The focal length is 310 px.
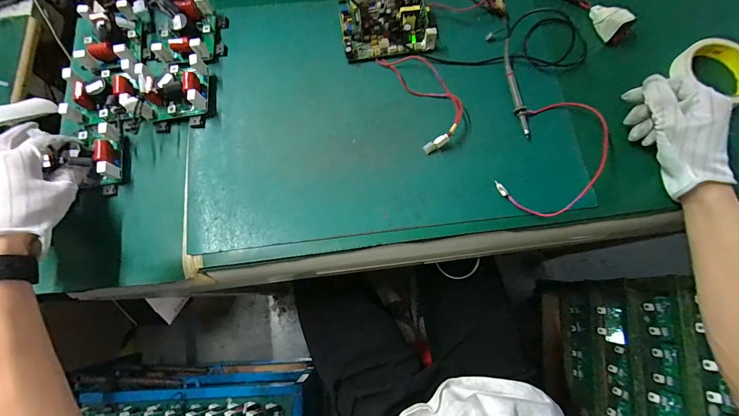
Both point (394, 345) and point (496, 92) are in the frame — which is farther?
point (394, 345)

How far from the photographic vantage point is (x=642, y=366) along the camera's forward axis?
637 millimetres

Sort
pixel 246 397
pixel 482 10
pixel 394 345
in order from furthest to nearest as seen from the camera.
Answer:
pixel 246 397 → pixel 394 345 → pixel 482 10

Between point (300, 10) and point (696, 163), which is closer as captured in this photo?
point (696, 163)

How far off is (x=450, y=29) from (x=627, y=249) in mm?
925

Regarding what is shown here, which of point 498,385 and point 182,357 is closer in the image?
point 498,385

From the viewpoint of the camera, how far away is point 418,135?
15.88 inches

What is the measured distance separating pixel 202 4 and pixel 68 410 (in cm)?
49.4

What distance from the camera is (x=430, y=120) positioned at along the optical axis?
1.323ft

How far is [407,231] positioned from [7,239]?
38.6 cm

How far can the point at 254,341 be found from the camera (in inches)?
44.31

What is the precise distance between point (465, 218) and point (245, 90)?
1.109 ft

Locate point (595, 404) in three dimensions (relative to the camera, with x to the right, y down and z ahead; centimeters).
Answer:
(53.7, 46.8, 74.3)

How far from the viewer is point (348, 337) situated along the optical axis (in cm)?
53.9

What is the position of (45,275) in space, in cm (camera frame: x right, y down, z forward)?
(-37.4, 7.8, 36.1)

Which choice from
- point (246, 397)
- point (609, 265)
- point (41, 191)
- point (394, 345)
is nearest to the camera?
point (41, 191)

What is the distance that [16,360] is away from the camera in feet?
0.85

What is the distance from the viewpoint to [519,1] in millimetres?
461

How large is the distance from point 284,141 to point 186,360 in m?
1.08

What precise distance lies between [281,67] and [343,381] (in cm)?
50.1

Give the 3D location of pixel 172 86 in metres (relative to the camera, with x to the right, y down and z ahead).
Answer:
(-0.247, -0.152, 0.391)

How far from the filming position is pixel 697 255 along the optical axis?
1.154 ft

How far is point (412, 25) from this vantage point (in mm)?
422
